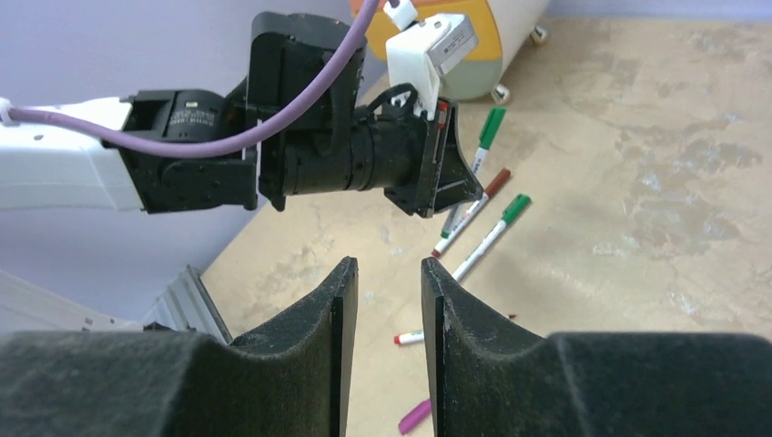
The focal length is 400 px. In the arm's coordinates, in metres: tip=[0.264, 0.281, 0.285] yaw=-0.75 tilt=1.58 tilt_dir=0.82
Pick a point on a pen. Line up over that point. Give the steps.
Pen: pixel (502, 177)
Spot straight below the gripper: (544, 418)
Gap right in the image ≈ 0.016 m, ignoring height (the point only appears left of the landing spot because of the viewpoint)
Gap up in the image ≈ 0.269 m
Image right, in the arm's axes = (cos(yaw), sin(yaw)) = (cos(-0.75), sin(-0.75)) = (0.732, -0.682)
Image up, in the arm's axes = (-sin(yaw), cos(yaw)) = (0.682, 0.732)
Move = gap right × image right + gap up × image up = 0.016 × (0.732, -0.682) + 0.269 × (0.682, 0.732) = (0.195, 0.186) m
Target = tip + move = (0.264, 0.281) + (0.195, 0.186) = (0.459, 0.467) m
Length of the move = √(0.195² + 0.186²) = 0.269 m
Lined up before moving (within 0.02 m)? 0.269 ≥ 0.02, so no
